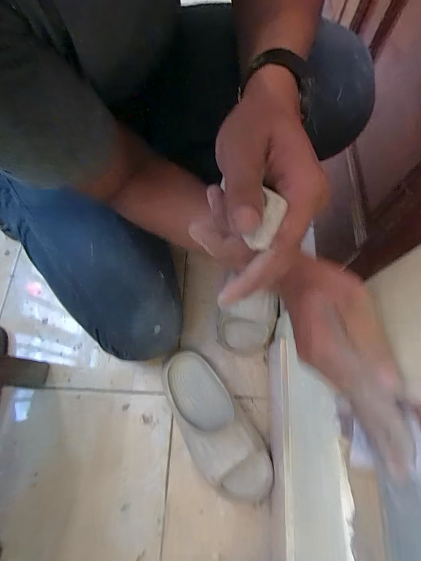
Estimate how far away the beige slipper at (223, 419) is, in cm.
52.6
